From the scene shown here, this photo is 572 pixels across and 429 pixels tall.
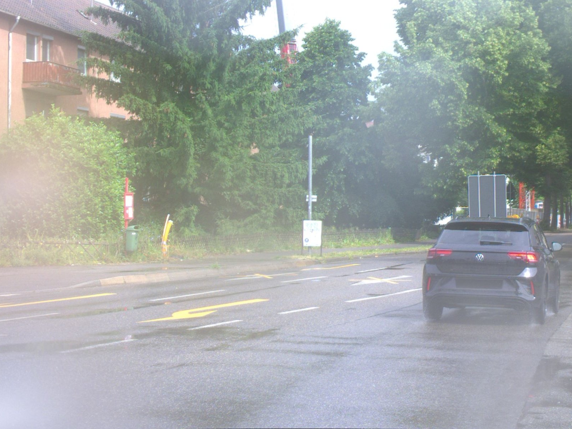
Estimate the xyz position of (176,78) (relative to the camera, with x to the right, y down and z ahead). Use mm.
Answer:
(-4402, -5395, 49065)

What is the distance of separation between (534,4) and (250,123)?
932 inches

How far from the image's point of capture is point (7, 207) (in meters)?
40.2

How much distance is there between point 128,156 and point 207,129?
141 inches

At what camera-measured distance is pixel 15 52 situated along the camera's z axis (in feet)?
160

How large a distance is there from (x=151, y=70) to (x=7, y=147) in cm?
735

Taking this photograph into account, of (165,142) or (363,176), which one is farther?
(363,176)

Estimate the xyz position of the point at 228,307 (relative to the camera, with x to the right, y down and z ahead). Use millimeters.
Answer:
(-930, 1506, 20033)

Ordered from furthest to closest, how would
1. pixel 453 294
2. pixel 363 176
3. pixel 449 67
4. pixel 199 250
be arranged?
1. pixel 363 176
2. pixel 449 67
3. pixel 199 250
4. pixel 453 294

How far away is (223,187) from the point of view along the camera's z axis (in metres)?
47.6

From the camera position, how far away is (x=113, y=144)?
44779 mm

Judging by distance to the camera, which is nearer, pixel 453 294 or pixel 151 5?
pixel 453 294

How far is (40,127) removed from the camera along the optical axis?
148 feet

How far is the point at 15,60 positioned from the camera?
48.7 m

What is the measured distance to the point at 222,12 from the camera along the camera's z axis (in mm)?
50037

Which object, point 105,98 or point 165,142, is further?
point 105,98

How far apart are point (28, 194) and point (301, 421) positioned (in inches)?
1403

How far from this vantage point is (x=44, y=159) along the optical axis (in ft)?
144

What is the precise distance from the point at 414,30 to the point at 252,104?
25.3 meters

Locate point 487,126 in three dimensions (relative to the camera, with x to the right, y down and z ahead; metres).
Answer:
(9.61, -4.20, 58.46)

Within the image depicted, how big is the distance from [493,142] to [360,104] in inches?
310

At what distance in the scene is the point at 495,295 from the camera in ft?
55.6

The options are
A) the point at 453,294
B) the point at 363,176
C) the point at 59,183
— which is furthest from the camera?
the point at 363,176
